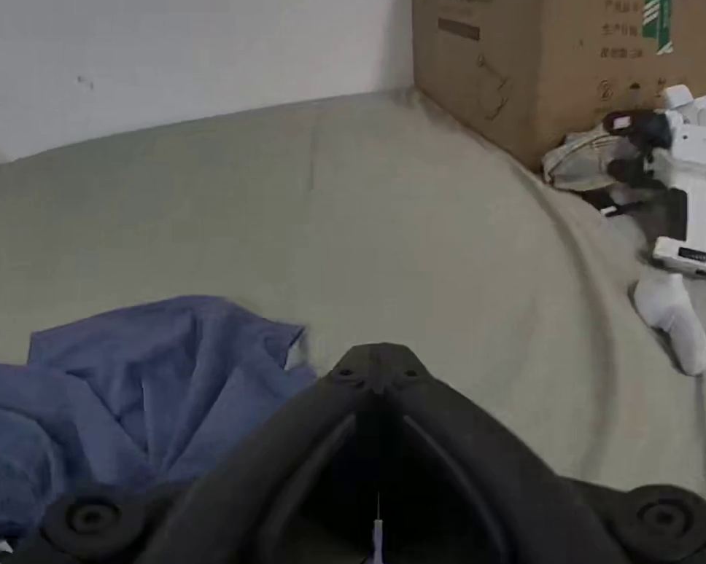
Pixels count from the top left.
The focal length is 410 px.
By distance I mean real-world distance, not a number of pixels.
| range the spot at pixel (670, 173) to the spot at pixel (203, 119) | 104.1 centimetres |
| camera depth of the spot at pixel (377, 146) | 76.4 centimetres |
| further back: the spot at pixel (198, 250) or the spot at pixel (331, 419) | the spot at pixel (198, 250) |
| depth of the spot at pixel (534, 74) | 55.3 centimetres |
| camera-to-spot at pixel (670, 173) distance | 43.5 centimetres |
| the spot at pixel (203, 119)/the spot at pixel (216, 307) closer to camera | the spot at pixel (216, 307) |
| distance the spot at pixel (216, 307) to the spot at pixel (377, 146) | 48.2 centimetres |
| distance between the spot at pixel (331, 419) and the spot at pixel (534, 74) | 65.2 centimetres |
